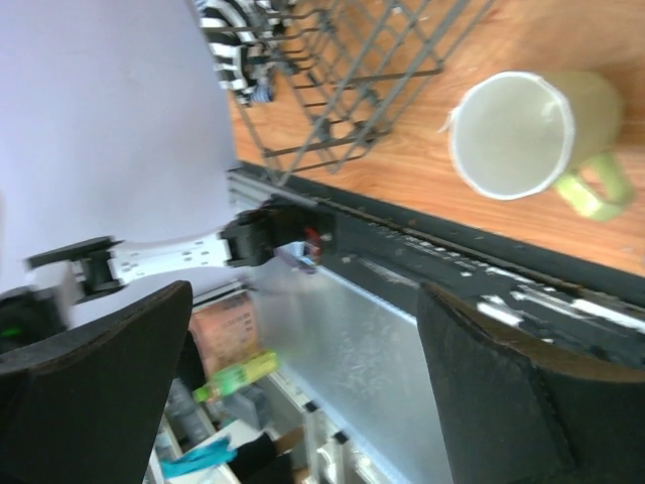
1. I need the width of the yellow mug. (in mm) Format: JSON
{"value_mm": 70}
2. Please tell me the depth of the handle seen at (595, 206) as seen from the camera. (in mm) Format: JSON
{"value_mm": 233}
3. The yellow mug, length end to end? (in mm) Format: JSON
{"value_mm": 108}
